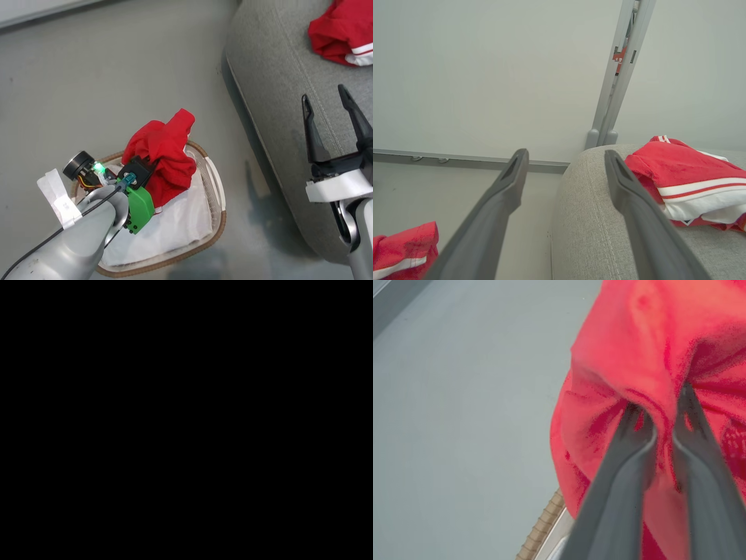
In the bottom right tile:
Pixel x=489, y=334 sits 563 mm from the camera.
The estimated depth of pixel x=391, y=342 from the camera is 621 mm.
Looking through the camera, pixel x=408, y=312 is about 630 mm away.
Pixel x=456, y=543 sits 477 mm from the camera.
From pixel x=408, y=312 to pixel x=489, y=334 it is 166 mm.
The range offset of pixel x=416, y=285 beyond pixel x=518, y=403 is 133 mm.
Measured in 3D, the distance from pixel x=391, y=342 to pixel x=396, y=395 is 102 mm.
